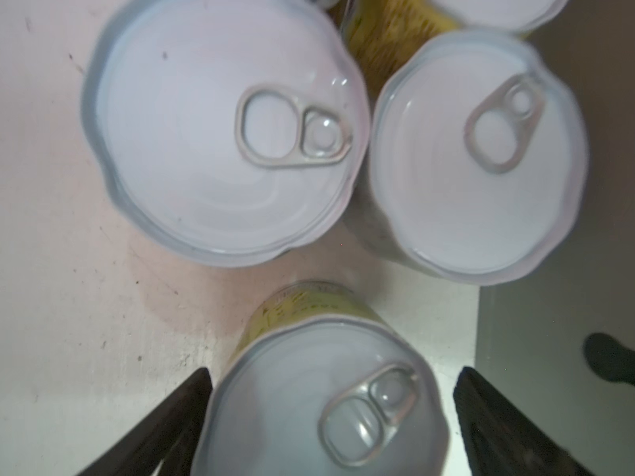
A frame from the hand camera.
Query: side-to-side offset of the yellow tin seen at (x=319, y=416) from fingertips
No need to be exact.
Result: That's 3 mm to the left.
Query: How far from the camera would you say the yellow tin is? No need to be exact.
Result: The yellow tin sits about 78 mm away.
